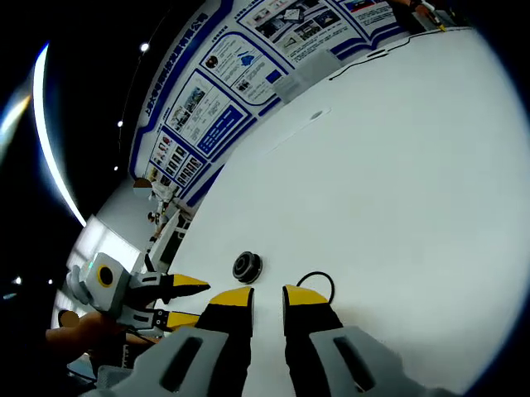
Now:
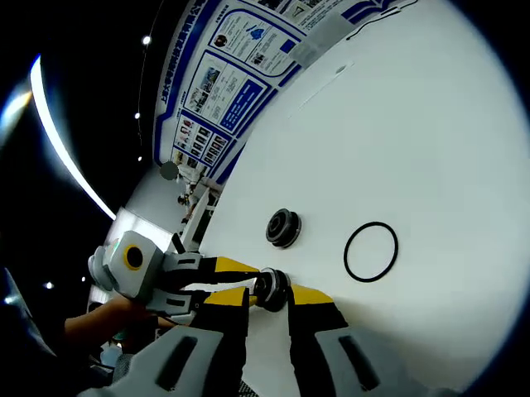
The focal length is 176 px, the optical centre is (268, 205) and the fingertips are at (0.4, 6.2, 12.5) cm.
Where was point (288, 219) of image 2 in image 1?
[251, 261]
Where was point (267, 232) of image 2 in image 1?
[234, 270]
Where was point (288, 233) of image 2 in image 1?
[251, 272]
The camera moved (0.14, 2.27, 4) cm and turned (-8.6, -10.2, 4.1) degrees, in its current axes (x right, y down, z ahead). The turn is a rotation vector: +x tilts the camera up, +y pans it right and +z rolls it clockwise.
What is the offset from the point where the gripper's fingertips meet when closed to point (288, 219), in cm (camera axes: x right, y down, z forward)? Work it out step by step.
Match in image 1: (251, 261)
Lens distortion: too large to triangulate
Estimated depth ≈ 18.3 cm
Right of the camera = (x − centre x) × depth ÷ focal length = (288 − 268) × 18.3 ÷ 176 = 2.1 cm
Down from the camera = (y − centre y) × depth ÷ focal length = (219 − 205) × 18.3 ÷ 176 = 1.5 cm
Offset = (right, down, depth) − fingertips = (2.1, 1.5, 18.3) − (0.4, 6.2, 12.5) = (1.7, -4.7, 5.8) cm
If I closed now, would that point be between the fingertips? no
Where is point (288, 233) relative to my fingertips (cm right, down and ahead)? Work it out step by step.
Match in image 1: (251, 272)
Lens distortion: too large to triangulate
Estimated depth ≈ 18.2 cm
Right of the camera = (x − centre x) × depth ÷ focal length = (288 − 268) × 18.2 ÷ 176 = 2.1 cm
Down from the camera = (y − centre y) × depth ÷ focal length = (233 − 205) × 18.2 ÷ 176 = 2.9 cm
Offset = (right, down, depth) − fingertips = (2.1, 2.9, 18.2) − (0.4, 6.2, 12.5) = (1.7, -3.3, 5.7) cm
If I closed now, would that point be between the fingertips? no
